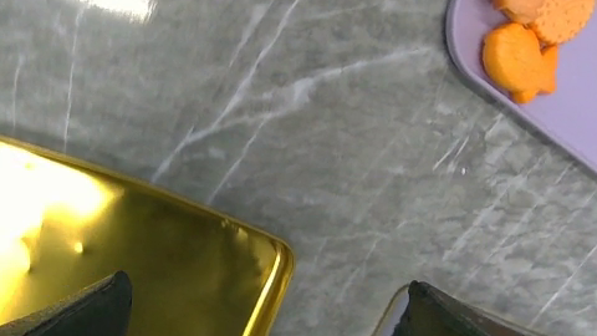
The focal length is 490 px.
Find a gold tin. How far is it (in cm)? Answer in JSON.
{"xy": [27, 224], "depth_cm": 23.7}
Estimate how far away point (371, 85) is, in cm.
27.2
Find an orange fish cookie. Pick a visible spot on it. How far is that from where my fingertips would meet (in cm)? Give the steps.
Where the fingertips would meet: at (267, 288), depth ≈ 14.9 cm
Orange fish cookie: at (521, 69), depth ≈ 27.5 cm
Forward = object depth - fingertip depth = 27.5 - 14.9 = 12.6 cm
Right of the fingertips ≈ 14.0 cm
Down from the fingertips ≈ -11.0 cm
Straight-line distance = sqrt(forward^2 + right^2 + down^2) = sqrt(12.6^2 + 14.0^2 + (-11.0)^2) = 21.8 cm
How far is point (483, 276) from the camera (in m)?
0.34
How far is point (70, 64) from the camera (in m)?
0.22
